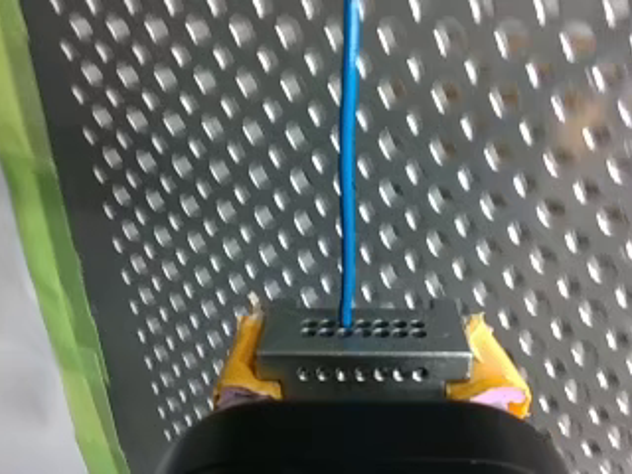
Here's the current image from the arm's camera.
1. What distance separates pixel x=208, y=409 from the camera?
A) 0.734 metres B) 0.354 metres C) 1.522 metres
B)
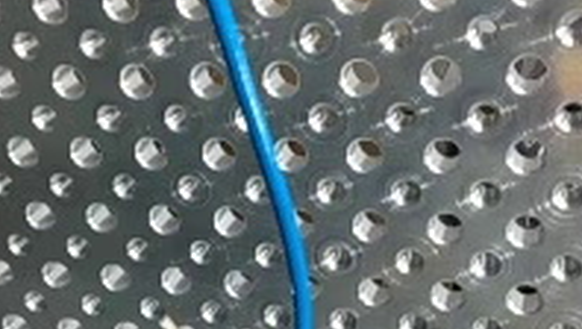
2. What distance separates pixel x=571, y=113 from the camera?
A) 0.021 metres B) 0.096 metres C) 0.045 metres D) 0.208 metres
D)
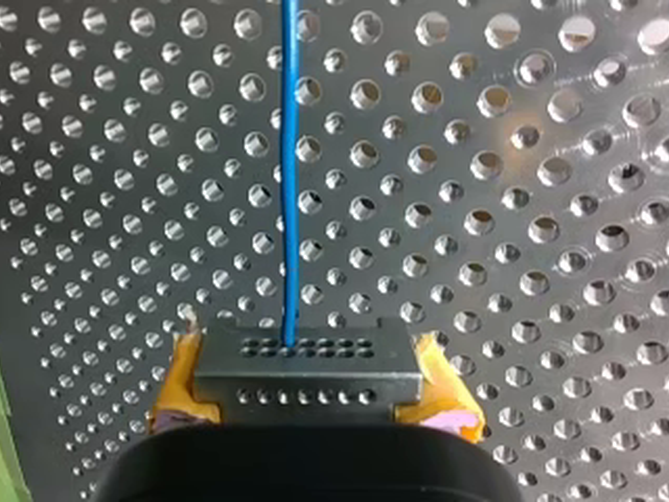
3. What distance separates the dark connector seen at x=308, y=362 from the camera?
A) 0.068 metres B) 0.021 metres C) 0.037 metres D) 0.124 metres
D)
